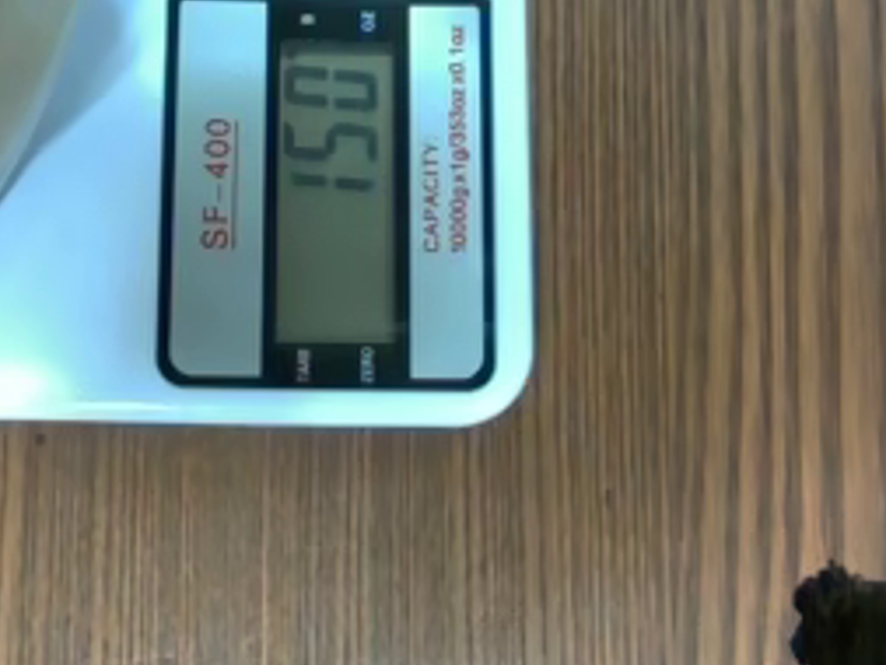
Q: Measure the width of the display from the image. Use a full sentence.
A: The width of the display is 1.9 centimetres.
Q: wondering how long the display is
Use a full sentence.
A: At full length, the display measures close to 5.1 centimetres.
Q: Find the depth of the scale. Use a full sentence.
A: Seen from the camera, the scale lies at a depth of 19.0 centimetres.
